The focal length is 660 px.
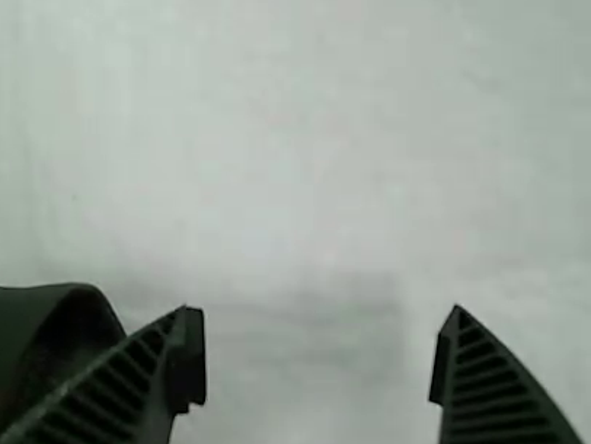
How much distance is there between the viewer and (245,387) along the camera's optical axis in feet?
0.47

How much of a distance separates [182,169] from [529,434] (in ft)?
0.30

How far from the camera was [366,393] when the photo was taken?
0.14 m

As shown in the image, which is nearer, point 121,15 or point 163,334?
point 163,334

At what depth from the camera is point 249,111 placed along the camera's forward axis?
149mm

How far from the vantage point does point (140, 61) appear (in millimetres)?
153

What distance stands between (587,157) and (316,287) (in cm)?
6.2

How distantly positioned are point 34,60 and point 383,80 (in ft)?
0.27

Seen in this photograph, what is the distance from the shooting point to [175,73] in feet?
0.50

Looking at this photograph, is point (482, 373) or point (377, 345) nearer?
point (482, 373)

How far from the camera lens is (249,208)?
5.78 inches

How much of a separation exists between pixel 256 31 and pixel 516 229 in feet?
0.23

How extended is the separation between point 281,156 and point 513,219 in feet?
0.17

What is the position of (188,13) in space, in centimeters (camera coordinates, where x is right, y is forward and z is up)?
(-2.5, 15.3, 4.9)

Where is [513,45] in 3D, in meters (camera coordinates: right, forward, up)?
(0.046, 0.146, 0.038)

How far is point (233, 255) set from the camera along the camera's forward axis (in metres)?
0.15

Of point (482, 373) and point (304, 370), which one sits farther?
point (304, 370)

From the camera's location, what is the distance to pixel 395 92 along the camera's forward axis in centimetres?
14.7

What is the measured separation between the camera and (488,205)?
14.3 cm

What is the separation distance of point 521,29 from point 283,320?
0.265 ft

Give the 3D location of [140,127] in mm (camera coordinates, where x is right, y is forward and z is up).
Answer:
(-36, 151, 22)
